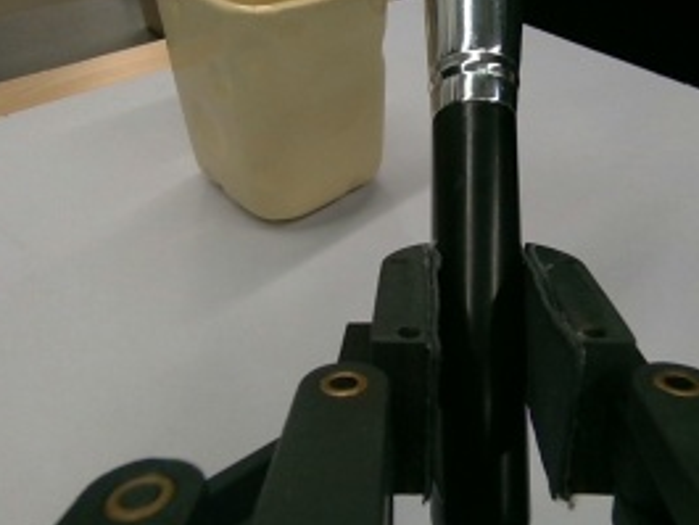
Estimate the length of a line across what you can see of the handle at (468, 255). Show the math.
Actual size ~ 1.3 cm
Endpoints: (437, 256), (519, 254)
Apparent size = sqrt((519 - 437)**2 + (256 - 254)**2) = 82 px
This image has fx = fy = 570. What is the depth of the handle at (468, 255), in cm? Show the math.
Depth = focal length * actual size / apparent size = 570 * 1.3 / 82 = 9.0 cm
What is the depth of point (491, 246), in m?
0.087
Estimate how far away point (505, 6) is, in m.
0.096
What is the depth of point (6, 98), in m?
0.404
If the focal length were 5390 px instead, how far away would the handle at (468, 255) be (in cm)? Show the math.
Depth = focal length * actual size / apparent size = 5390 * 1.3 / 82 = 85.5 cm
